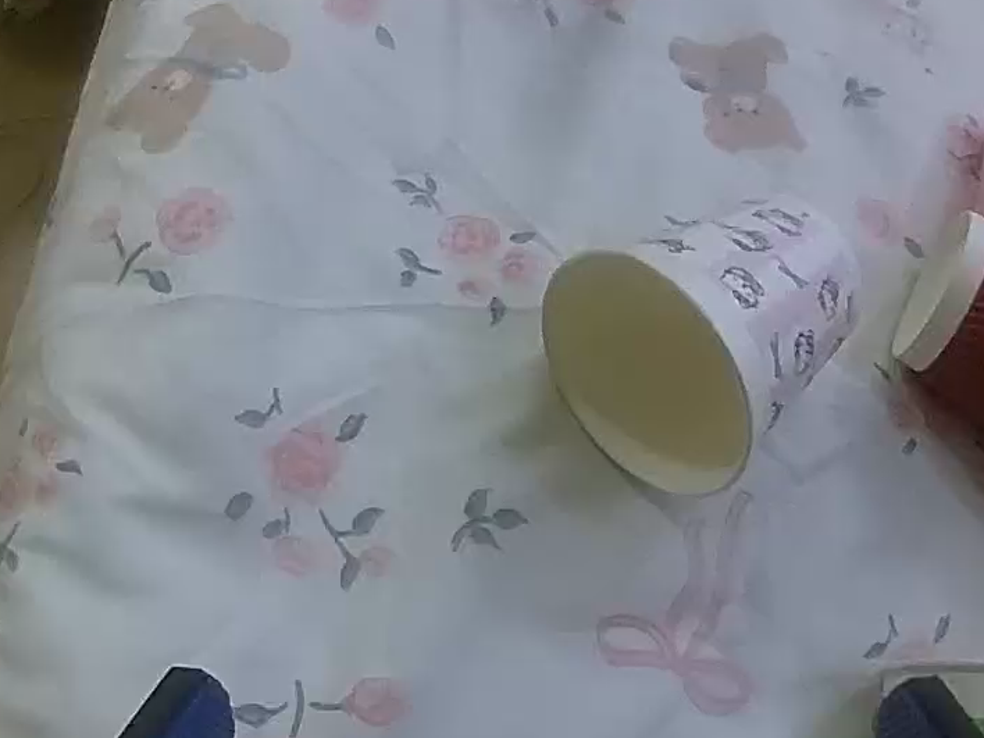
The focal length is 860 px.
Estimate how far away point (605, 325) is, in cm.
21.8
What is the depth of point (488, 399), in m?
0.24
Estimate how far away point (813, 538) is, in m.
0.25
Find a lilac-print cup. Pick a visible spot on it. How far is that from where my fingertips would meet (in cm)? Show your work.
Where the fingertips would meet: pixel (550, 671), depth: about 13.1 cm
Lilac-print cup: pixel (688, 337), depth: about 19.6 cm
Ahead = object depth - fingertip depth = 19.6 - 13.1 = 6.5 cm
Right of the fingertips: about 3.2 cm
Down from the fingertips: about -6.1 cm
Total distance = sqrt(ahead^2 + right^2 + down^2) = sqrt(6.5^2 + 3.2^2 + (-6.1)^2) = 9.5 cm
